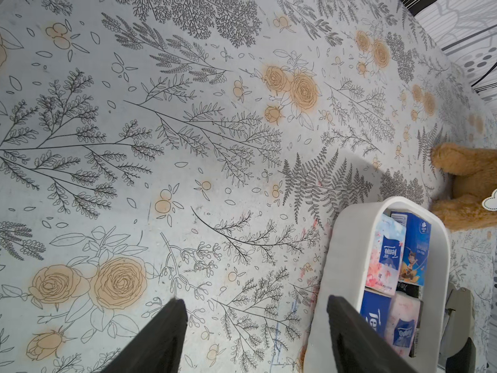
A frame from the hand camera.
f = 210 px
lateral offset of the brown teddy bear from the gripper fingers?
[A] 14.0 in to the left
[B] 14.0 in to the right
B
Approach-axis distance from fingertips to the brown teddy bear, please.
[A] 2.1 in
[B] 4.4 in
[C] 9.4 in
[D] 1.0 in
C
